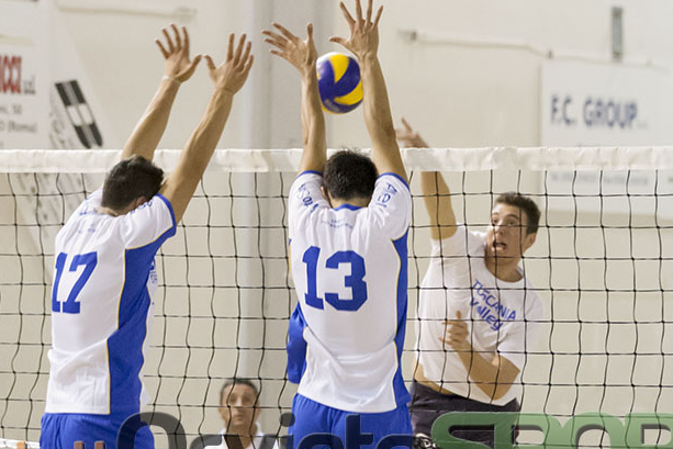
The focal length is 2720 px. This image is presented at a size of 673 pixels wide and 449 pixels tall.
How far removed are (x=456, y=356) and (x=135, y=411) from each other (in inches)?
122

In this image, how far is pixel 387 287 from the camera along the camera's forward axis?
10186 millimetres

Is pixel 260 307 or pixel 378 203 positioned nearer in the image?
pixel 378 203

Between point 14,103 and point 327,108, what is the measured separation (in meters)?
5.47

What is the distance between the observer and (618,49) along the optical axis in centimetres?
2054

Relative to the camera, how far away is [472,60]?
63.7 ft

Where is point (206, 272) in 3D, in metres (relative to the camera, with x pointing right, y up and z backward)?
(-0.85, -0.32, -17.94)

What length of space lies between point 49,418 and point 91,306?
1.47 ft

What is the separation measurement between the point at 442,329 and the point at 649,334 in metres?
7.57

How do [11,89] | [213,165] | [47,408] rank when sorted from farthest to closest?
[11,89], [213,165], [47,408]

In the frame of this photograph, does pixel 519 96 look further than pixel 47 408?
Yes

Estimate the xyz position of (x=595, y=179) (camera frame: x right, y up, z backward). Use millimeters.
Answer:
(1898, 329, -19864)

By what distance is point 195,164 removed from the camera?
1084 centimetres

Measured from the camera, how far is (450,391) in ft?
42.7

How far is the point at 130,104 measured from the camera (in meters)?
17.7

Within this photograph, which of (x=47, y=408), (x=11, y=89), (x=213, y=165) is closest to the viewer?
(x=47, y=408)

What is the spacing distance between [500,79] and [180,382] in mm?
3635

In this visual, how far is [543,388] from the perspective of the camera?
64.1ft

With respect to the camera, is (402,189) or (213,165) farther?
(213,165)

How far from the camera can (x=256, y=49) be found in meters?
17.9

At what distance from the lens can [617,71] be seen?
67.2 ft

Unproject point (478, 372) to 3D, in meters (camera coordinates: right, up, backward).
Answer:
(0.67, -0.70, -12.88)

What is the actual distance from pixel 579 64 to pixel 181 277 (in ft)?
12.9
